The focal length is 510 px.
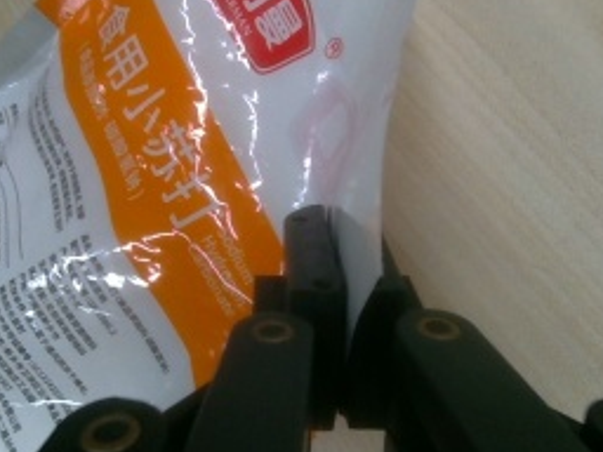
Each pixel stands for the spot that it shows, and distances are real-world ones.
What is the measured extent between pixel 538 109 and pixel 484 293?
0.046 m

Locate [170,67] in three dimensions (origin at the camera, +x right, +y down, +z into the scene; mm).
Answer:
(-35, -42, 133)

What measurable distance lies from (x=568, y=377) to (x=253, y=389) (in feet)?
0.293

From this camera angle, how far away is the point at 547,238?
0.399 ft

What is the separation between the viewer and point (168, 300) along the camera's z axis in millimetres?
134

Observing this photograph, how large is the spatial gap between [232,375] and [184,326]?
7.4cm

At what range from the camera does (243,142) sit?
0.113 meters

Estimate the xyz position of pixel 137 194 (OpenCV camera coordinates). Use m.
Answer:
(-0.043, -0.008, 0.134)

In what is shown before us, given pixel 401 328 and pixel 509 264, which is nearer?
pixel 401 328

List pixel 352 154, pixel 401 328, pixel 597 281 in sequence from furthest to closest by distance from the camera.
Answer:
pixel 597 281, pixel 352 154, pixel 401 328

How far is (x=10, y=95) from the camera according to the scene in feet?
0.528

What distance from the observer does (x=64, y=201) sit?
14.0 centimetres

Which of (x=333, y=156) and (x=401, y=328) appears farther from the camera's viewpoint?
(x=333, y=156)

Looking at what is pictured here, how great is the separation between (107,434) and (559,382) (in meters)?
0.103

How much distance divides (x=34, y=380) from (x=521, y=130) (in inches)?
5.66

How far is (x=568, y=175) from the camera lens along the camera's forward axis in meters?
0.121

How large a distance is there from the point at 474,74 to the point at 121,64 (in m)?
0.093

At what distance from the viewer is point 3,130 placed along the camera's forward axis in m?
0.156

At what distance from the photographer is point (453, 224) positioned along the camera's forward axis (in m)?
0.128

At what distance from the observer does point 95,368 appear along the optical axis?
0.139 metres

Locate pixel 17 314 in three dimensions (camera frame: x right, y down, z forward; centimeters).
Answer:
(-7.9, 2.5, 13.9)

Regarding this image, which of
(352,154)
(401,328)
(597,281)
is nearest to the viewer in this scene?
(401,328)

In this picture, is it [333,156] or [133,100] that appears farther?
[133,100]
